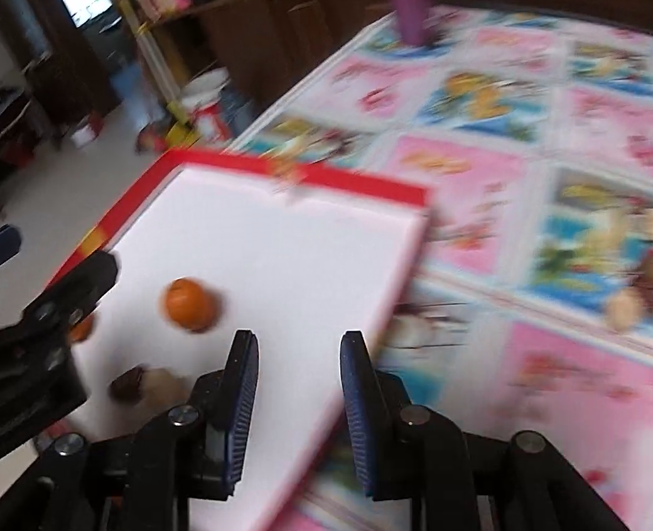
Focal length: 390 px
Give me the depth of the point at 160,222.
32.1 cm

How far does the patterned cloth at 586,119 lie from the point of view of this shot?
29.0 cm

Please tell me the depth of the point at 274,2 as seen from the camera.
118.9 cm

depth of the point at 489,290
22.0 cm

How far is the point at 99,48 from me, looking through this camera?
308.3 cm

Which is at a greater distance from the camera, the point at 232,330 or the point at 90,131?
the point at 90,131

